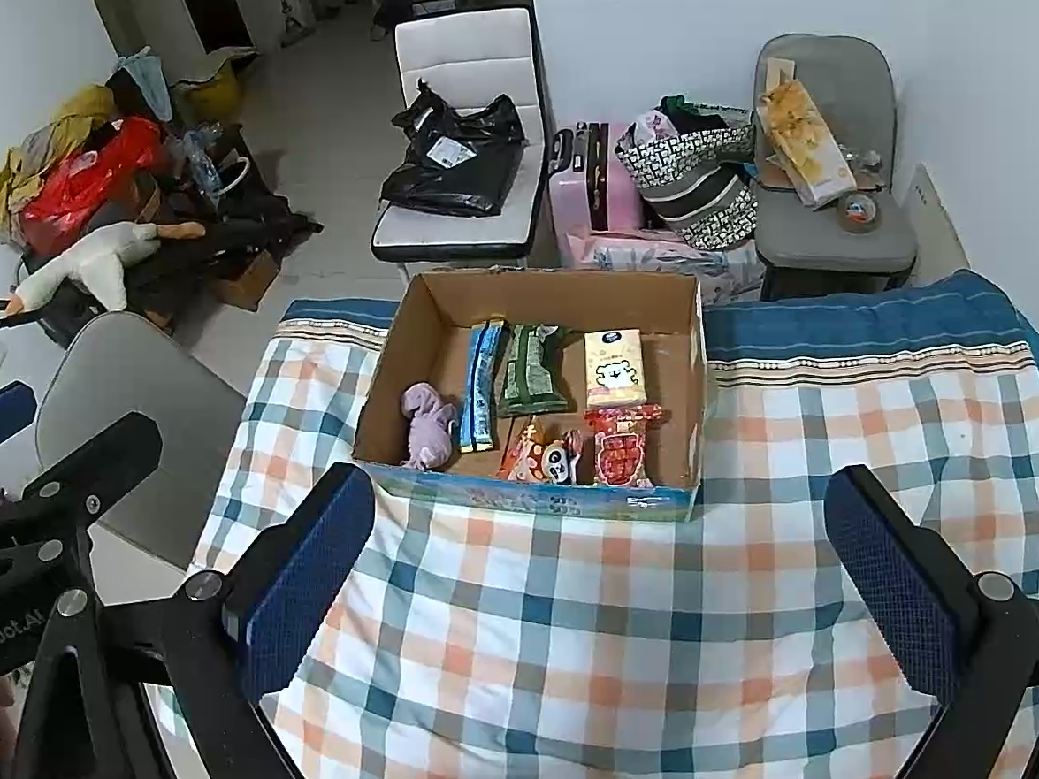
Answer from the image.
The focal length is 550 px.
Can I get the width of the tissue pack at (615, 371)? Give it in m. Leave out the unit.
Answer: 0.064
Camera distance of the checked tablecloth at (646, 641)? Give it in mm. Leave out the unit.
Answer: 457
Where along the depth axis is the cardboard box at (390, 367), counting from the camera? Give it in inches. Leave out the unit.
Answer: 23.1
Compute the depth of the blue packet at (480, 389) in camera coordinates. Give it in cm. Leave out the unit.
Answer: 63.1
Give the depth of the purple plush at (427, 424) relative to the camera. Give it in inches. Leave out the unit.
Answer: 23.1
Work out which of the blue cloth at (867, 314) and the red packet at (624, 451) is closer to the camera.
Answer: red packet
